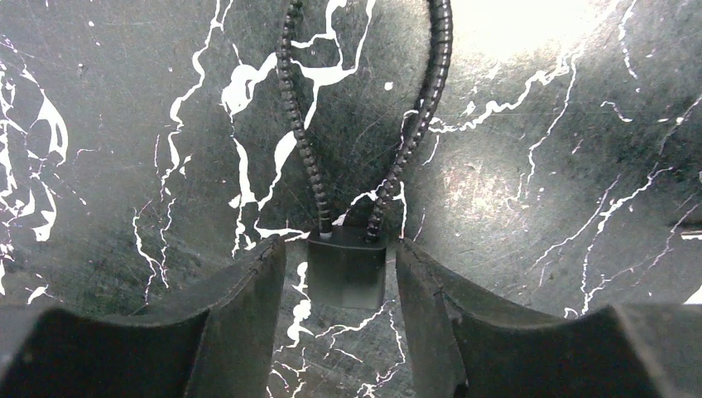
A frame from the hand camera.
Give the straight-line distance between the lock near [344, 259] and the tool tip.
~7 mm

